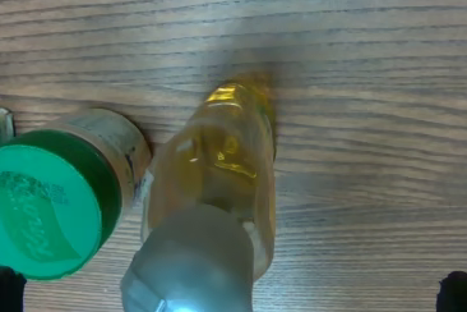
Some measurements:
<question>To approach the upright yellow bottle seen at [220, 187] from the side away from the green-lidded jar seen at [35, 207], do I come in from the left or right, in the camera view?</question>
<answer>right</answer>
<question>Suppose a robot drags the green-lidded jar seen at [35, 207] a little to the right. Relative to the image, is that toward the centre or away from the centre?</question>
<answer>toward the centre</answer>
